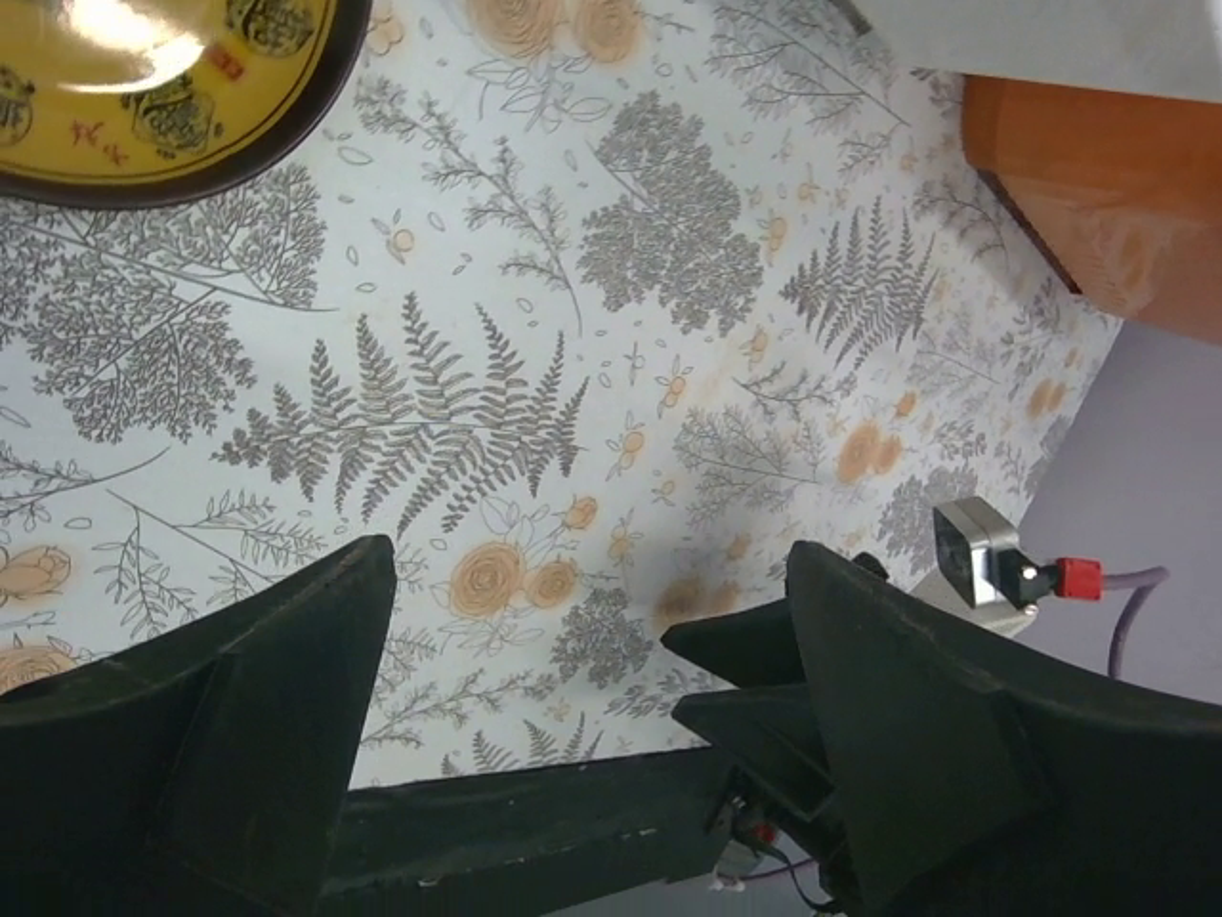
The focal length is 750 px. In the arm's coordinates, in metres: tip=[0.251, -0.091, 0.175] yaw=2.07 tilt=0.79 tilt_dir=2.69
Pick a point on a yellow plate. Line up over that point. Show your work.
Yellow plate: at (138, 104)
Spot straight below the gripper: (302, 361)
Error right in the image ≈ -0.033 m
Error up in the image ≈ 0.082 m
Image right, in the arm's axes = (cos(yaw), sin(yaw)) = (cos(2.07), sin(2.07)) = (-0.479, 0.878)
Image up, in the arm's axes = (-sin(yaw), cos(yaw)) = (-0.878, -0.479)
Move = error right × image right + error up × image up = -0.033 × (-0.479, 0.878) + 0.082 × (-0.878, -0.479) = (-0.056, -0.068) m
New position = tip + move = (0.251, -0.091) + (-0.056, -0.068) = (0.195, -0.159) m
Length of the move = √((-0.056)² + (-0.068)²) = 0.088 m
Lined up before the move (within 0.02 m)? 0.088 ≥ 0.02, so no
